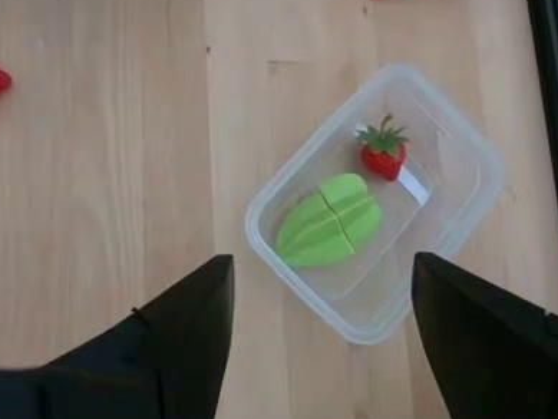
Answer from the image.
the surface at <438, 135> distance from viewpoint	38 cm
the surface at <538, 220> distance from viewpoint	40 cm
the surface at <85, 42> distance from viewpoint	32 cm
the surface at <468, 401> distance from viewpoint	8 cm
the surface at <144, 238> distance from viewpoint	31 cm
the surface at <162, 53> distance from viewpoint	33 cm
